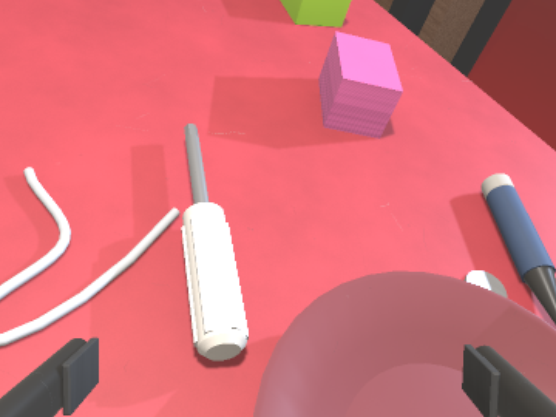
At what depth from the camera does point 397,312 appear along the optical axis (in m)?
0.253

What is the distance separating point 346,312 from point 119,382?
3.93 inches

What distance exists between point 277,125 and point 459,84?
0.192 metres

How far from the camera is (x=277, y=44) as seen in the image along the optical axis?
425mm

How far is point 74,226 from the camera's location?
0.849ft

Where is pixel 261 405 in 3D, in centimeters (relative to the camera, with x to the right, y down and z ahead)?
(-0.6, 7.2, 19.7)

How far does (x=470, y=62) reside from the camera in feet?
7.330

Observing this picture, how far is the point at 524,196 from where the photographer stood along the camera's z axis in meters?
0.368

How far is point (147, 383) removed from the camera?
216 mm

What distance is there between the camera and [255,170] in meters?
0.318

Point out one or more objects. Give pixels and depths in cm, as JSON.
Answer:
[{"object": "marker", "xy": [525, 246], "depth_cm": 30.7}, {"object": "coin", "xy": [487, 281], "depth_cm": 30.0}, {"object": "screwdriver", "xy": [210, 267], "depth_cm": 23.6}]

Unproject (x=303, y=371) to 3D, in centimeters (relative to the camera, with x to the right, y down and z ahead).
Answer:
(1.0, 6.6, 21.8)

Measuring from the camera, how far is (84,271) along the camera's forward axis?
0.243m
